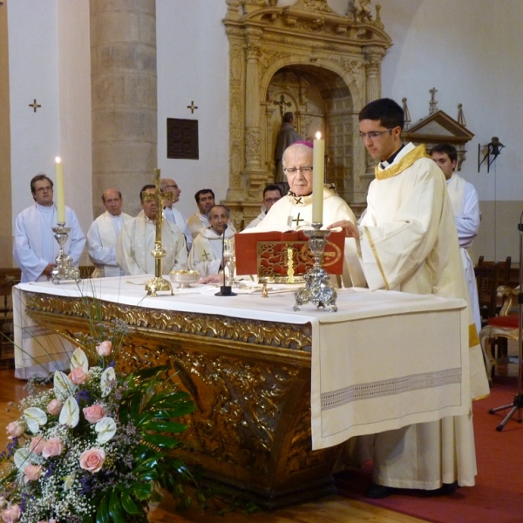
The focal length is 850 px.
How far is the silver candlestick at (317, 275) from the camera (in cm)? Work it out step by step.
Opposite edges: (319, 225), (316, 308)
Physical size parallel to the image plane ≈ 31.0 cm
Apparent size = √((319 − 316)² + (308 − 225)²) = 83 px
Distance = focal length × physical size ÷ apparent size = 850 × 31.0 ÷ 83 = 317.5 cm
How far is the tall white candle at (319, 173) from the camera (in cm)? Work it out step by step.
Opposite edges: (319, 131), (317, 225)
Physical size parallel to the image plane ≈ 34.2 cm
Apparent size = √((319 − 317)² + (225 − 131)²) = 94 px
Distance = focal length × physical size ÷ apparent size = 850 × 34.2 ÷ 94 = 309.3 cm
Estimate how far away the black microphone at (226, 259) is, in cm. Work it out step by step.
Opposite edges: (226, 225), (217, 296)
Physical size parallel to the image plane ≈ 31.8 cm
Apparent size = √((226 − 217)² + (296 − 225)²) = 72 px
Distance = focal length × physical size ÷ apparent size = 850 × 31.8 ÷ 72 = 375.4 cm
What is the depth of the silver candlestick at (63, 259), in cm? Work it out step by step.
Opposite edges: (64, 223), (64, 283)
Physical size parallel to the image plane ≈ 32.9 cm
Apparent size = 283 − 223 = 60 px
Distance = focal length × physical size ÷ apparent size = 850 × 32.9 ÷ 60 = 466.1 cm
